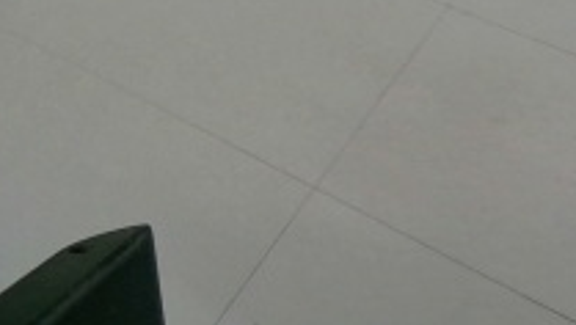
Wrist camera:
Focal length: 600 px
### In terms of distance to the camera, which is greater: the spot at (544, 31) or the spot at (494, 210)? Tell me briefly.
The spot at (544, 31) is the more distant one.

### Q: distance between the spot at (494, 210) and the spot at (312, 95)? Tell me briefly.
About 8.0 centimetres.

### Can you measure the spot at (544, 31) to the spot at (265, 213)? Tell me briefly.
Roughly 12.4 centimetres.

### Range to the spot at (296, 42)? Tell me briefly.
Somewhere near 24.0 centimetres.

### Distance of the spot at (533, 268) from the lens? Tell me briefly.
Somewhere near 17.3 centimetres.

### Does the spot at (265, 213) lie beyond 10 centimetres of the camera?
Yes.

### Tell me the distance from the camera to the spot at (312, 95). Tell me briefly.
It's about 22.5 centimetres away.

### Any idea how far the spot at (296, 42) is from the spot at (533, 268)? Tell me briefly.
roughly 12.5 centimetres

